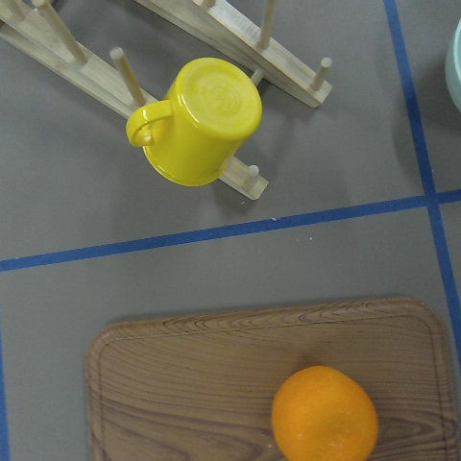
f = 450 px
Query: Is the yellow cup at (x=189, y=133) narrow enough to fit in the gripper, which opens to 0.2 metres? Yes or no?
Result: yes
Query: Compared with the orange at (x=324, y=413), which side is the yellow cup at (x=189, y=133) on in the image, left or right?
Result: left
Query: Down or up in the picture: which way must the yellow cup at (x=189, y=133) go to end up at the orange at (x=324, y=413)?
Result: down
